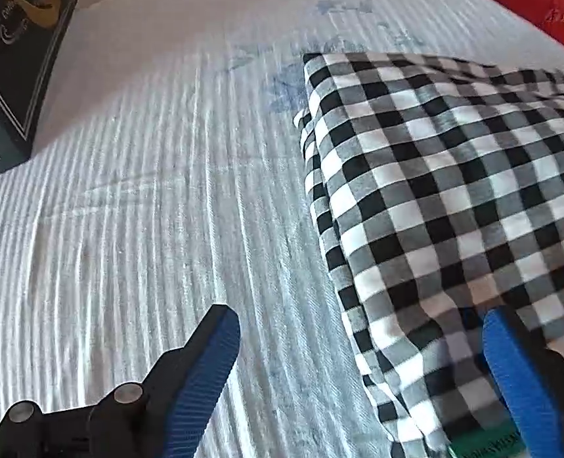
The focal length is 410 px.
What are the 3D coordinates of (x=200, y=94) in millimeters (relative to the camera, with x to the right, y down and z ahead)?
(-62, -95, 278)

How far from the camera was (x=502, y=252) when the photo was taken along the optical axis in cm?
12.8

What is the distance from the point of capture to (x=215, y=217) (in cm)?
22.6

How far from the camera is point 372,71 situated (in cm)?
16.7

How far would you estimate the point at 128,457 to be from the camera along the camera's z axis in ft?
0.20

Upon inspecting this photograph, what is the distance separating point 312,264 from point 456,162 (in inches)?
3.64

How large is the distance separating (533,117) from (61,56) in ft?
1.38

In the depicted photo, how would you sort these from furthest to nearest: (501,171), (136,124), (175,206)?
(136,124), (175,206), (501,171)

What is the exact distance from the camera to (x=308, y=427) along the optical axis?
0.17 m

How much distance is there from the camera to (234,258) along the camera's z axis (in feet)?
0.70

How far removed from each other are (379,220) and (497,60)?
216 mm

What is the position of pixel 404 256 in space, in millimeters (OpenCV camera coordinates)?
(41, 10, 132)

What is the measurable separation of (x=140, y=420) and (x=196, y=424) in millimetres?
16

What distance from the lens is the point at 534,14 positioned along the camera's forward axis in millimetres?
425

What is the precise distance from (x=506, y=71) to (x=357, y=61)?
0.09 m

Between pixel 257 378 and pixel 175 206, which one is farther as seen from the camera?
pixel 175 206

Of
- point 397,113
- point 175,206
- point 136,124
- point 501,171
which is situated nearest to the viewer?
point 501,171

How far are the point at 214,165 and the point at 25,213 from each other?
15.2 centimetres

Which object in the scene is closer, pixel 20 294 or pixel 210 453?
pixel 210 453

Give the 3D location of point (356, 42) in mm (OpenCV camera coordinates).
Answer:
(53, -143, 284)

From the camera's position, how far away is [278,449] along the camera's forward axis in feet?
0.54

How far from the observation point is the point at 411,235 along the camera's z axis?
0.437 ft

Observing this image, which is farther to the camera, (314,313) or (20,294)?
(20,294)
